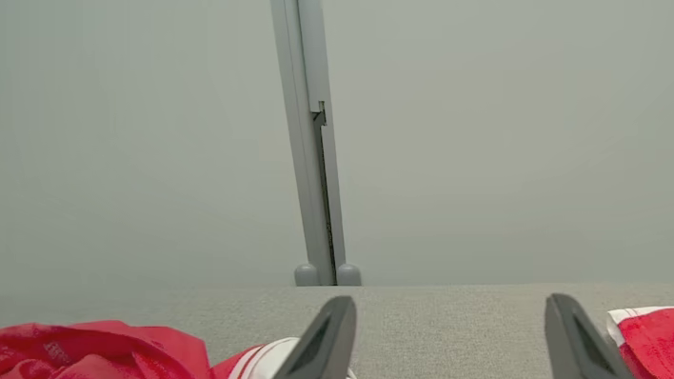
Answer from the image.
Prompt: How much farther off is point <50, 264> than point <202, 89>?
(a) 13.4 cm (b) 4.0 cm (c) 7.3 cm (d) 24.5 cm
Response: a

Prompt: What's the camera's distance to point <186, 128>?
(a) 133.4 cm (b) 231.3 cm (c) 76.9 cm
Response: c

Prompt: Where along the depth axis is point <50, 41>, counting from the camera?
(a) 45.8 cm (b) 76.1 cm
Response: b

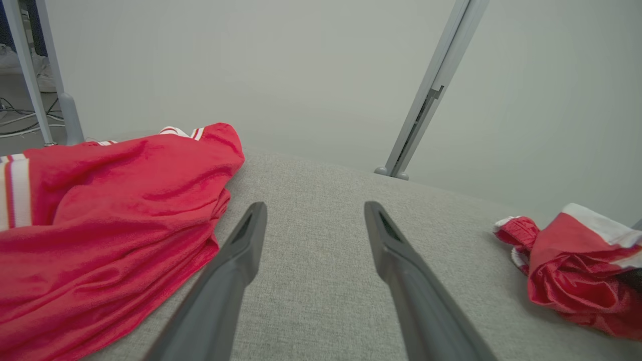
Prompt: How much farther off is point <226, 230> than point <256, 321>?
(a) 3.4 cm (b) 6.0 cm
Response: b

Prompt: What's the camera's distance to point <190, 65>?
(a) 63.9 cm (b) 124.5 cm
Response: a

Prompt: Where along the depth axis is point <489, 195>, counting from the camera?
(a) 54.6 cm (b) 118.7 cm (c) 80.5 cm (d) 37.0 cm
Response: c

